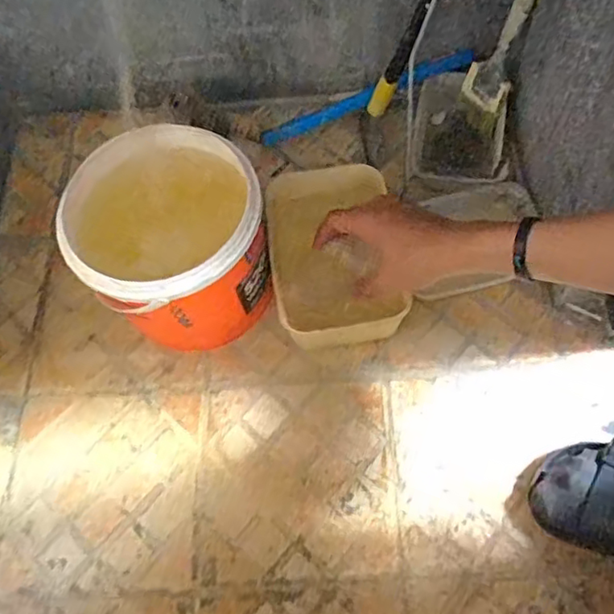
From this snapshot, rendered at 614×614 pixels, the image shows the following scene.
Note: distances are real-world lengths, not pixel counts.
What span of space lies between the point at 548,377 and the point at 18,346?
60.2 centimetres

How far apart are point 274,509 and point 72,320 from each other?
1.060ft

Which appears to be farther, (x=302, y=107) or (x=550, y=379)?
(x=302, y=107)

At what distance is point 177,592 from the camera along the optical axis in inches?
24.10

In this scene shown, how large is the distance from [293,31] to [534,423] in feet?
1.79

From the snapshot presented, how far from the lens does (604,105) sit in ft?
1.71

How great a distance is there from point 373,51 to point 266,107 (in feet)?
0.56

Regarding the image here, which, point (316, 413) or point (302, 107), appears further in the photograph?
point (302, 107)

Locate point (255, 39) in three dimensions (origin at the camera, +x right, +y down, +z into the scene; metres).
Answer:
(-0.065, -0.342, 0.746)

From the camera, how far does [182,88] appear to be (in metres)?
0.80

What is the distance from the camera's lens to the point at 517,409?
2.140 feet

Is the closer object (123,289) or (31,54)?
(123,289)

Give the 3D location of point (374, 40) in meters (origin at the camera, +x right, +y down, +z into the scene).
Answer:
(0.088, -0.346, 0.751)

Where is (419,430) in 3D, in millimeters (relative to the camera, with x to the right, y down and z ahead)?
(121, 130, 652)

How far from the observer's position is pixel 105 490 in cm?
64.8

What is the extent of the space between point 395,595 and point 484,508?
0.391ft

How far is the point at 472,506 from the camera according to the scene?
2.033 ft

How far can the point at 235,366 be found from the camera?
2.298ft

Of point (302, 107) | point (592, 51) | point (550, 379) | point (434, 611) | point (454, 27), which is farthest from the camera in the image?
point (302, 107)

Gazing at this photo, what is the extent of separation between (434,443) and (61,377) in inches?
16.54

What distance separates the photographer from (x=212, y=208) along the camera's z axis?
1.970 ft

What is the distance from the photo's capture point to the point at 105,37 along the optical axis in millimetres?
732

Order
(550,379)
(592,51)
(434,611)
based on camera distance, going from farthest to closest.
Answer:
(550,379) → (434,611) → (592,51)
